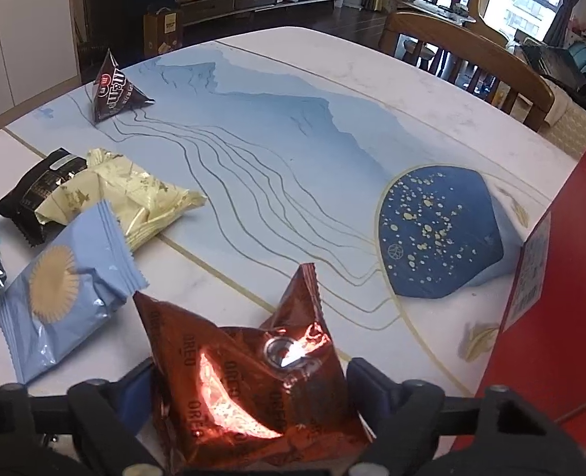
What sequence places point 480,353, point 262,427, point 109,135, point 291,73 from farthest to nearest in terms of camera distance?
1. point 291,73
2. point 109,135
3. point 480,353
4. point 262,427

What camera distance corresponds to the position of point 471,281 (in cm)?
23.5

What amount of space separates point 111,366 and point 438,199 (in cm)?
25.5

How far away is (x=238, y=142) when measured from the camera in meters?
0.291

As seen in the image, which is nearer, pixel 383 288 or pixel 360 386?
pixel 360 386

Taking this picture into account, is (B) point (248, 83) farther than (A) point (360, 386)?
Yes

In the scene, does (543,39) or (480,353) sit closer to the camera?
(480,353)

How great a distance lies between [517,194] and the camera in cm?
32.7

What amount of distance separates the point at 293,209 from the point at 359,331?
92 mm

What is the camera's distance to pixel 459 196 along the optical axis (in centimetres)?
29.8

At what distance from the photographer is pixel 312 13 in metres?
3.434

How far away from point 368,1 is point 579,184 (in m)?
4.878

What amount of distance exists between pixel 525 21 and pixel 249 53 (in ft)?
15.402

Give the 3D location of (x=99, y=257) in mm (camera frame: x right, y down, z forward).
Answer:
(-82, 7, 148)

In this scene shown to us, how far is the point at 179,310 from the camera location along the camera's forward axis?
0.397 ft

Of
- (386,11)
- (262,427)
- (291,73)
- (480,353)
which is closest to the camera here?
(262,427)

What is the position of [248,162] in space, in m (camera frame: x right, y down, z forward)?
(-0.031, -0.055, 0.275)

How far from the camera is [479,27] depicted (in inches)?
134.52

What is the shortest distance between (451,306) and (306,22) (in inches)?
141.52

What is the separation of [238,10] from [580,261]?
3.028m

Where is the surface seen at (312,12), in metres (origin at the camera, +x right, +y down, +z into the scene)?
(0.247, -2.318, 3.454)

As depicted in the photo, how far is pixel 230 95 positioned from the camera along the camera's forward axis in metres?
0.344

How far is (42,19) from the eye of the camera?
4.361 ft
